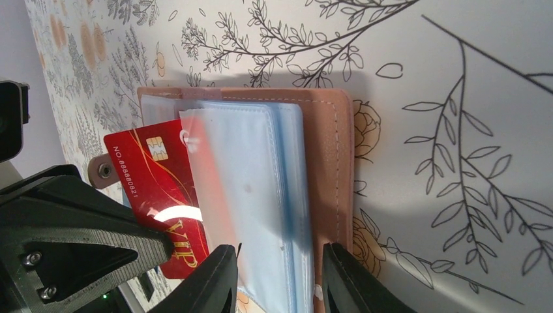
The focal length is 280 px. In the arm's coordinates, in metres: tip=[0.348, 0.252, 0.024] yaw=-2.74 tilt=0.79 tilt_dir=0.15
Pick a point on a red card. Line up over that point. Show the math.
Red card: at (147, 149)
Where the gripper would land: (292, 253)
Offset right in the picture ~ -0.072 m
Offset up in the picture ~ 0.030 m
Picture right, in the arm's axes = (cos(yaw), sin(yaw)) = (cos(-2.74), sin(-2.74)) = (-0.920, -0.391)
Picture up, in the arm's axes = (-sin(yaw), cos(yaw)) = (0.391, -0.920)
Move = offset right * picture right + offset up * picture up = -0.072 * (-0.920, -0.391) + 0.030 * (0.391, -0.920) = (0.078, 0.001) m
New position = tip + move = (0.348, 0.252) + (0.078, 0.001) = (0.426, 0.253) m
Distance to move = sqrt(0.078**2 + 0.001**2) = 0.078 m
Already lined up (within 0.02 m)? 0.078 >= 0.02, so no
